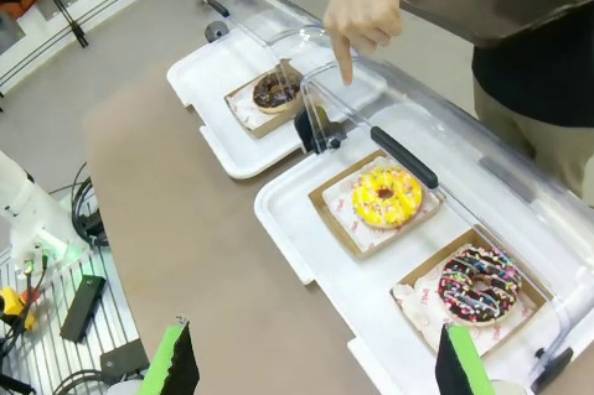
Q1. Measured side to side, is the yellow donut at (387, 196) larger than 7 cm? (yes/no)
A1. Yes

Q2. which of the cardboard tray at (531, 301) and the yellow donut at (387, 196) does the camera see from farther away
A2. The yellow donut

